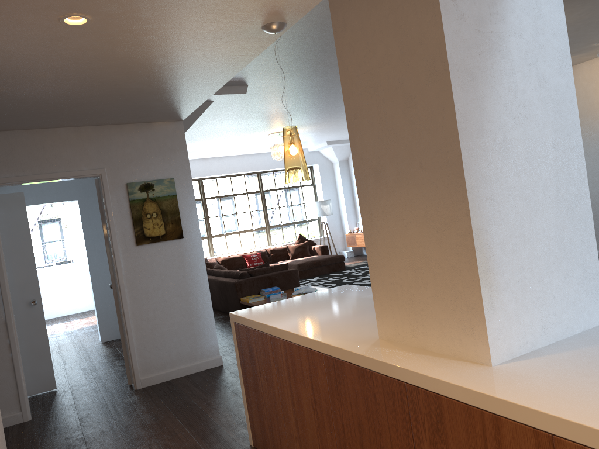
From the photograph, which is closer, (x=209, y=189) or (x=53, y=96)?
(x=53, y=96)

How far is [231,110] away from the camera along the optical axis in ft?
24.3

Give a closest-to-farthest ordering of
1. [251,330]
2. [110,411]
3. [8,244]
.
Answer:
[251,330] → [110,411] → [8,244]

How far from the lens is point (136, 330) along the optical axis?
16.1ft

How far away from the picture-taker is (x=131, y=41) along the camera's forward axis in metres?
2.87

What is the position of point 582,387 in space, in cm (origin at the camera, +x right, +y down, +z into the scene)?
(75, 43, 138)

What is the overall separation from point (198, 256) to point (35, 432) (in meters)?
2.03

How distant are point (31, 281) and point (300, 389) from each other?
12.6ft

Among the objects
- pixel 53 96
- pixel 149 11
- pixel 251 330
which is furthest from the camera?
pixel 53 96

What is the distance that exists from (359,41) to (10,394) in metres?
4.21

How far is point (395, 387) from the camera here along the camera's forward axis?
1.81 metres

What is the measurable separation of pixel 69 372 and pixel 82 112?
3204 mm

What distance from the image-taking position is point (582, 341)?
174 cm

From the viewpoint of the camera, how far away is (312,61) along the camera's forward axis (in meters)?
5.57

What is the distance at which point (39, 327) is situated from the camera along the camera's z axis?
5244mm

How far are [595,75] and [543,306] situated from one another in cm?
737

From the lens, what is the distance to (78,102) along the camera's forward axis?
3.93 m

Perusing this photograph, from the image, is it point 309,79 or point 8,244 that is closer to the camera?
point 8,244

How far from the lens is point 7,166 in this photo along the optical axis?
448 centimetres

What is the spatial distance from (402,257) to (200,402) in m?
2.93

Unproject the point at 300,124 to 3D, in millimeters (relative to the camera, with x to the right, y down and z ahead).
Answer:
(16, -1842, 9526)

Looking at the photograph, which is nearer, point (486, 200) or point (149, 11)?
point (486, 200)

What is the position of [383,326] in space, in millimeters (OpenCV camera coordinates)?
(344, 418, 2125)
